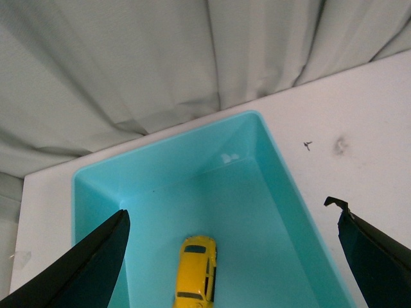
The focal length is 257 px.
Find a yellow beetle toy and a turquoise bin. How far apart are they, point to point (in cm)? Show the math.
Yellow beetle toy: at (195, 273), depth ≈ 28.9 cm
Turquoise bin: at (282, 174), depth ≈ 28.3 cm
Gap across the image ≈ 14.9 cm
Depth gap = 28.9 - 28.3 = 0.6 cm
Distance = sqrt(gap across the image^2 + depth gap^2) = sqrt(14.9^2 + 0.6^2) = 14.9 cm
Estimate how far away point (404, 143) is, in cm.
36.9
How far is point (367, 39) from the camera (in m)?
0.366
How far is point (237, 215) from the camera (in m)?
0.354
